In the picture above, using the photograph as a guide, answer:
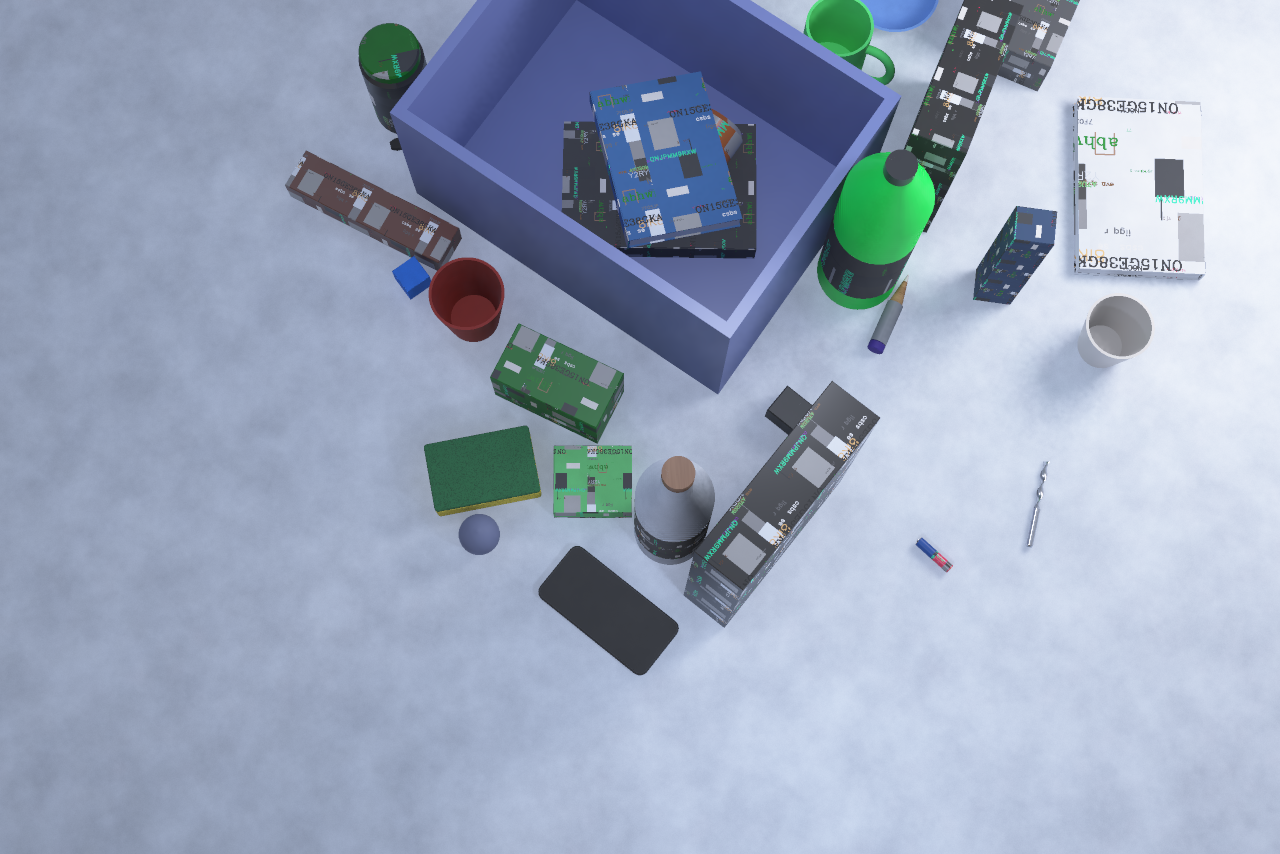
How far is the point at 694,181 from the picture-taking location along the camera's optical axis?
5.736ft

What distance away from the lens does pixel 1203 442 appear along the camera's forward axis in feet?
5.994

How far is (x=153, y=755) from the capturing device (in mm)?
1746

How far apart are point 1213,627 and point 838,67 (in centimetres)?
69.8

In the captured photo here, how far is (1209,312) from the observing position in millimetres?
1859

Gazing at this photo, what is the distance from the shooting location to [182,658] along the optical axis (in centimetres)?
176.8

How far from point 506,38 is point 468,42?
3.98 inches

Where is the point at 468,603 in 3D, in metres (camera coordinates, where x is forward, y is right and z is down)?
(1.783, -0.178, 0.184)

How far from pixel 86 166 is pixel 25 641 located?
0.522 m

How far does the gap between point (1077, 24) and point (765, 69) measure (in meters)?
0.401

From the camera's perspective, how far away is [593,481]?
1.782 m

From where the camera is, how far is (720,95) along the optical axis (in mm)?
1908

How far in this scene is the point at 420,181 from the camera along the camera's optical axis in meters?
1.829

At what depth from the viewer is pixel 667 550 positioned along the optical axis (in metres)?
1.699

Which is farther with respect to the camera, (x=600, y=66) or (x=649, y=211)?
(x=600, y=66)

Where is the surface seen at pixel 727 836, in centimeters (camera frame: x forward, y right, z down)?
(173.2, 8.8, 41.4)

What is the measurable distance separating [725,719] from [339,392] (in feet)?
1.755

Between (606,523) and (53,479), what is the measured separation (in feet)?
1.921

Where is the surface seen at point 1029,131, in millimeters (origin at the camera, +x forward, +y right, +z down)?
(1905, 433, -328)

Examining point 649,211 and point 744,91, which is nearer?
point 649,211
